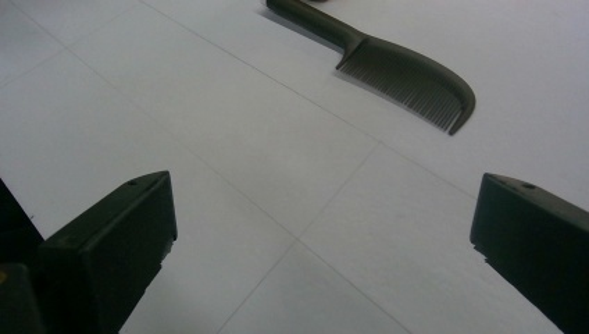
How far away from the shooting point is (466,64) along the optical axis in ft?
0.819

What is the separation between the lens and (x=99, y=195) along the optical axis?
0.711ft

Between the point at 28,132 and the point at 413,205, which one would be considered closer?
the point at 413,205

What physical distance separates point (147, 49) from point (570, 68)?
1.202 feet

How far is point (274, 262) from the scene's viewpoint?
185 millimetres

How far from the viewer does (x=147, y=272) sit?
76 millimetres

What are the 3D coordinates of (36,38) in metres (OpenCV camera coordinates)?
(-0.266, -0.133, 0.311)

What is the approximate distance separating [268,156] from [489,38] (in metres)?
0.221

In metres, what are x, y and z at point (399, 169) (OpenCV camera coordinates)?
(0.073, 0.002, 0.209)

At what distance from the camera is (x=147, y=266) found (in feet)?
0.250

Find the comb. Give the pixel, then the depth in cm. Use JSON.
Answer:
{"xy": [406, 78], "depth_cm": 24.3}

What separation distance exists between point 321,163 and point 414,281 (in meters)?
0.095

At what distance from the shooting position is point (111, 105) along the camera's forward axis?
0.259 meters

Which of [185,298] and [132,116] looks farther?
[132,116]

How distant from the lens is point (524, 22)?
0.880 feet

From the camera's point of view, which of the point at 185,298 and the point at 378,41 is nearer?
the point at 185,298

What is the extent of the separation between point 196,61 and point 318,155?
150 millimetres

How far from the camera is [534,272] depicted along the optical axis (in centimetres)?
7.3
